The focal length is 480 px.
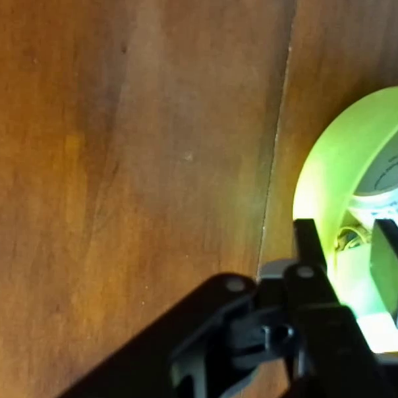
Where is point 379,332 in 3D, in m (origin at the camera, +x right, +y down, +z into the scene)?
(0.068, 0.051, 0.177)

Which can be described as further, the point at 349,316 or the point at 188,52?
the point at 188,52

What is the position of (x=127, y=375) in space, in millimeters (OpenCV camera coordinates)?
(-13, 33, 92)

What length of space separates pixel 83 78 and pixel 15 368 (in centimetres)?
11.1

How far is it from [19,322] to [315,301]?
0.118 metres

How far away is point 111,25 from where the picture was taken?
15.5cm

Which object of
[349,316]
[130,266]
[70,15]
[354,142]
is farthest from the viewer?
[130,266]

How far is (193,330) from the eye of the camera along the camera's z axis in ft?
0.337

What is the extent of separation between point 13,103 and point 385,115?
123mm

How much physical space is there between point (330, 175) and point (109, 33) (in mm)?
89

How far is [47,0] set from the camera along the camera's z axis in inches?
5.76

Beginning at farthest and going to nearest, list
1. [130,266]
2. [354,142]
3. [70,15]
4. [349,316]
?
[130,266] → [354,142] → [70,15] → [349,316]

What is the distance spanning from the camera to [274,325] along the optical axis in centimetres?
11.9

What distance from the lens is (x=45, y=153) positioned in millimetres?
163

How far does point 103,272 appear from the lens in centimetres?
18.8

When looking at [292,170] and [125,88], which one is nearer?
[125,88]

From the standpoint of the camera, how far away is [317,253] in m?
0.138

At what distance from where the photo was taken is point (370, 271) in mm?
167

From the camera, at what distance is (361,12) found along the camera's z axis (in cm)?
18.5

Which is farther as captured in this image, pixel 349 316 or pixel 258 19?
pixel 258 19

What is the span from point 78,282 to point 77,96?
6.9 cm

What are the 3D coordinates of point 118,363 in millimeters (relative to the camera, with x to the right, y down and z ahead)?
(-15, 32, 95)

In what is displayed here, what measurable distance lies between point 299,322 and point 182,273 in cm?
10.7
